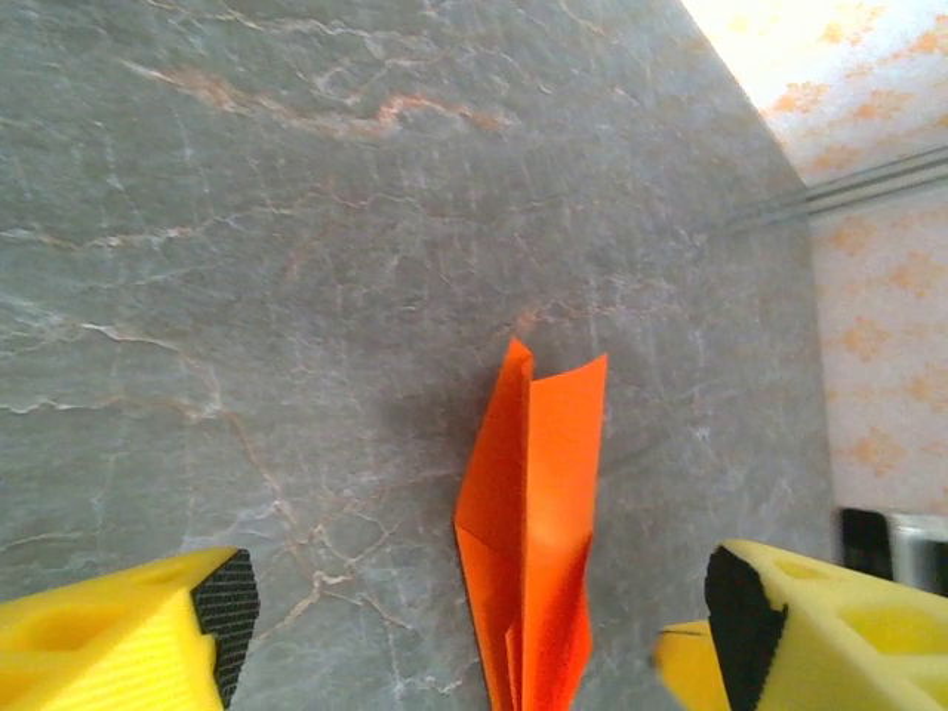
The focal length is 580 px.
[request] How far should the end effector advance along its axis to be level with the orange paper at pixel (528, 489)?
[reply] 0.134 metres from the fingertips.
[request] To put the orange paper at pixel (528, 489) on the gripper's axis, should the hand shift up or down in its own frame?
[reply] It's down in the gripper's frame.
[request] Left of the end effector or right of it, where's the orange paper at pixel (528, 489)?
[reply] Right, that's it.
